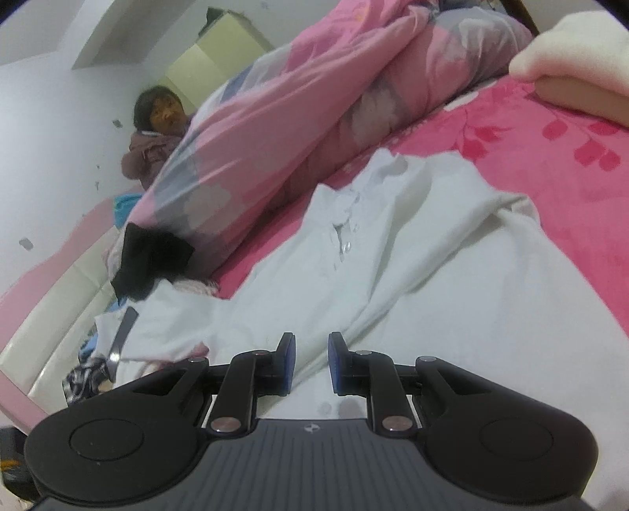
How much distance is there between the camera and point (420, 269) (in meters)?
0.238

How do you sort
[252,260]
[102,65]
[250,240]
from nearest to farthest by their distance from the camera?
1. [252,260]
2. [250,240]
3. [102,65]

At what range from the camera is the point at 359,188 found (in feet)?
1.578

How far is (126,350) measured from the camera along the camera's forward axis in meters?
0.483

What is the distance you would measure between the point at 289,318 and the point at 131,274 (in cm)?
49.9

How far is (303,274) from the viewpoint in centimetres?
40.4

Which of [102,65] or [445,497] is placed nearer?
[445,497]

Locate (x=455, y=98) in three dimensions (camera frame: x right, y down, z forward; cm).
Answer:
(32.9, -39.5, 53.5)

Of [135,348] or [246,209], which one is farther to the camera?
[246,209]

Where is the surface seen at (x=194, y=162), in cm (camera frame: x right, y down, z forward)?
(-24.0, -21.8, 53.6)

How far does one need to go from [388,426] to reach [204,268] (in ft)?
2.287

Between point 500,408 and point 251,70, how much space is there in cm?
63.0

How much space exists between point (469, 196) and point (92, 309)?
145.9 cm

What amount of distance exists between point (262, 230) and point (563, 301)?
644 mm

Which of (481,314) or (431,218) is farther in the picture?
(431,218)

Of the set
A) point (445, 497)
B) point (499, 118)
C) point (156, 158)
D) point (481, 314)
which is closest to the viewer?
point (445, 497)

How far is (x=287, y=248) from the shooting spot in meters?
0.486

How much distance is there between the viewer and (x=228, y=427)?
0.060 m

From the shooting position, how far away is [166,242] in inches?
23.96

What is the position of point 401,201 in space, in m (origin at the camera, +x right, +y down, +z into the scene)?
(0.105, -0.080, 0.329)

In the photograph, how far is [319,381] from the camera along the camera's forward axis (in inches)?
9.19

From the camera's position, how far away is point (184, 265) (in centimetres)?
63.3

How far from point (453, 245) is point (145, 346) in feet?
1.713
